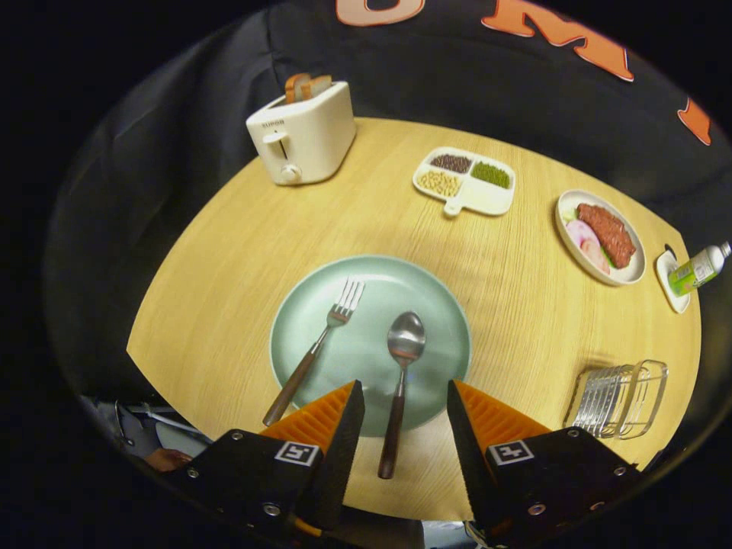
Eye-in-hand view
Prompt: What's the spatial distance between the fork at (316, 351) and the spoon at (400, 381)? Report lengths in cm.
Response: 9.4 cm

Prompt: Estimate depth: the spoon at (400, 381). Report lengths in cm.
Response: 23.1 cm

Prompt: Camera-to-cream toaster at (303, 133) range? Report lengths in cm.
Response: 29.5 cm

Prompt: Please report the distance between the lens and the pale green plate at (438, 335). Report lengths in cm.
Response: 25.0 cm

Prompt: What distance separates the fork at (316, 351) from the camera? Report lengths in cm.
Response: 24.9 cm

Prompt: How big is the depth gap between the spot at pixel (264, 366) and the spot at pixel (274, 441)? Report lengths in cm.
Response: 20.2 cm

